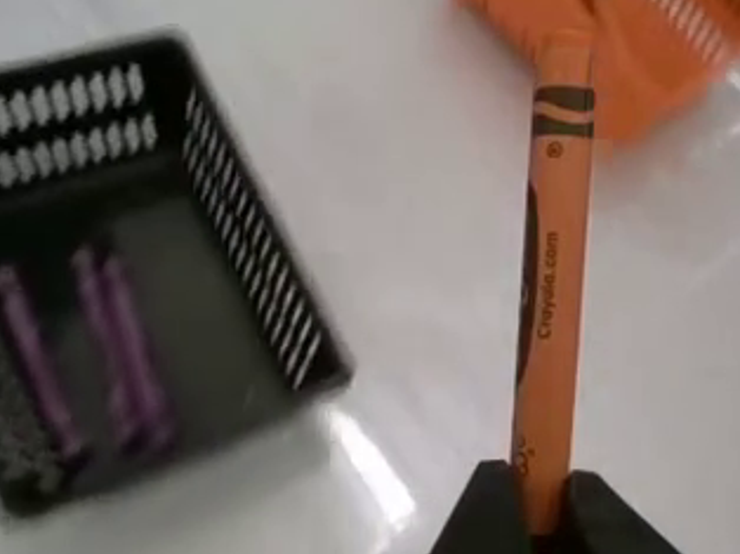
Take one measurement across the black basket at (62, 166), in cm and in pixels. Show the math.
Real span ≈ 14.9 cm
Edges: (28, 64), (183, 453)
Apparent span = √((183 - 28)² + (453 - 64)²) = 419 px
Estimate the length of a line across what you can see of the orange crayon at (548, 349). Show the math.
Real span ≈ 6.4 cm
Edges: (535, 549), (569, 34)
Apparent span = √((569 - 535)² + (549 - 34)²) = 516 px
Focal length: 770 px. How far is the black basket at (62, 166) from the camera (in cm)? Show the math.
Distance from the camera = focal length · real span / apparent span = 770 · 14.9 / 419 = 27.4 cm
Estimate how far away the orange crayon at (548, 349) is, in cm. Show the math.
Distance from the camera = focal length · real span / apparent span = 770 · 6.4 / 516 = 9.6 cm
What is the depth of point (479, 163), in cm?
36.7
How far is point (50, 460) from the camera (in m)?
0.259
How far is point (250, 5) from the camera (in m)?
0.367
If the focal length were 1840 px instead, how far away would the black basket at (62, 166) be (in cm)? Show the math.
Distance from the camera = focal length · real span / apparent span = 1840 · 14.9 / 419 = 65.4 cm
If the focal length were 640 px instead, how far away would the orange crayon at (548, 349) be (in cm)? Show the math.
Distance from the camera = focal length · real span / apparent span = 640 · 6.4 / 516 = 7.9 cm
